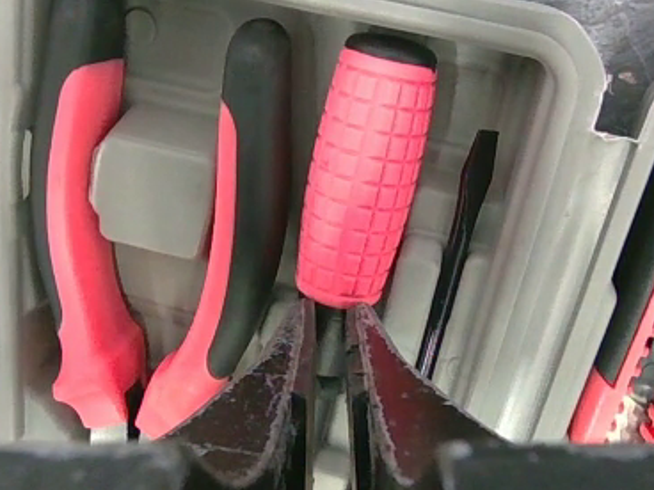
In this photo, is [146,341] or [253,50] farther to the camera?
[146,341]

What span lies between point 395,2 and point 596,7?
4.4 centimetres

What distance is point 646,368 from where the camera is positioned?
0.146 m

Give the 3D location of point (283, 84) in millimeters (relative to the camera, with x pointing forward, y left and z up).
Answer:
(140, 9, 32)

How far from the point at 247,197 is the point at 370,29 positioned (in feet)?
0.143

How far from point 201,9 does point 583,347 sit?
0.107 meters

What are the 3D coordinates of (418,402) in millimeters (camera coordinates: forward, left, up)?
(91, -12, -21)

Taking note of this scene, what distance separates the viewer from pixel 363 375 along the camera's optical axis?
103 mm

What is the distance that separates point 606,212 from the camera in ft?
0.430

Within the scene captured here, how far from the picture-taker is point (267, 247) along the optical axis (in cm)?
15.0

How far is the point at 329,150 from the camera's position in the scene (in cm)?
13.9

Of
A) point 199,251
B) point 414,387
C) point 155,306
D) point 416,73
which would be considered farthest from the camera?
point 155,306

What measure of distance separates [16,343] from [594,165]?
5.45 inches

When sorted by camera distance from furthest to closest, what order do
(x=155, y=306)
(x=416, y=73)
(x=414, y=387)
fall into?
(x=155, y=306) > (x=416, y=73) > (x=414, y=387)

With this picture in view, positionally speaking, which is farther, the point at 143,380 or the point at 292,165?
the point at 143,380

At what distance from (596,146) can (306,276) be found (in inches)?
2.49

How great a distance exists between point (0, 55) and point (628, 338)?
142 millimetres

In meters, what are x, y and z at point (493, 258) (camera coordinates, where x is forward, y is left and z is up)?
(0.142, -0.034, -0.003)

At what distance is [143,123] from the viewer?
0.153 m

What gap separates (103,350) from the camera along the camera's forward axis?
16.8 centimetres

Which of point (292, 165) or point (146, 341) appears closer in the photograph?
point (292, 165)

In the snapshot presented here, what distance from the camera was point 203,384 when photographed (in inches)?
6.45

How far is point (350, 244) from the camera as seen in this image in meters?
0.142
